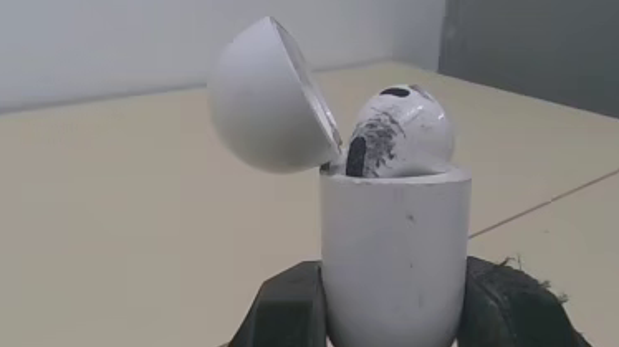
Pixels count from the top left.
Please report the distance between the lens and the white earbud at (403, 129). About 8.2 centimetres.
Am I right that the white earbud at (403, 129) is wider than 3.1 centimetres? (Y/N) N.
